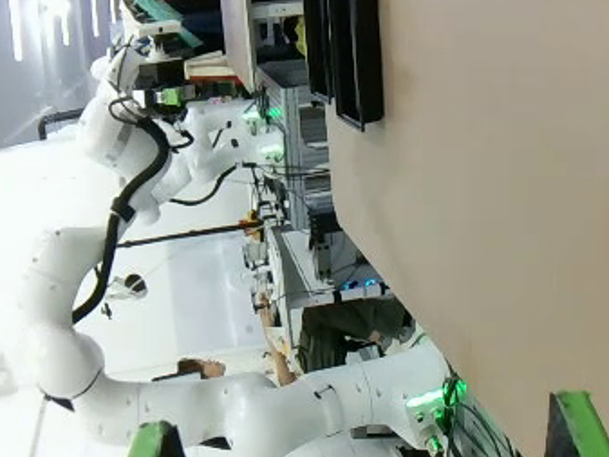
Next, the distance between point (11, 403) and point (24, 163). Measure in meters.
approx. 1.576 m
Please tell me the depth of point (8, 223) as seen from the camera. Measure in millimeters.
approx. 4020 mm
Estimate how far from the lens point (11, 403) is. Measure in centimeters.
approx. 402.1 cm
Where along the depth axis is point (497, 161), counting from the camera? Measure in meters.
approx. 0.506 m
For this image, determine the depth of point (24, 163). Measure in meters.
approx. 3.986 m
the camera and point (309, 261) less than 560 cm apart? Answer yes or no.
yes
